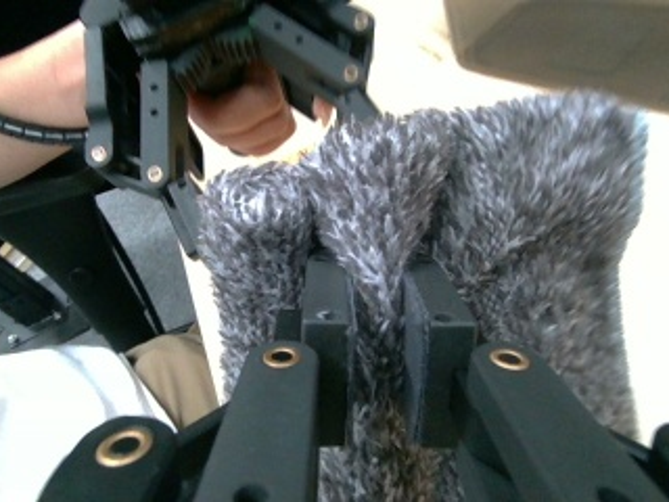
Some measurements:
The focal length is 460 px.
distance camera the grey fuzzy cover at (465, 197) 9.2 cm
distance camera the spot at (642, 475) 4.9 cm
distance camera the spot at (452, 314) 7.4 cm
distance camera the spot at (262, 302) 8.9 cm
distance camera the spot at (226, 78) 19.2 cm
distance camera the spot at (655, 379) 19.4 cm
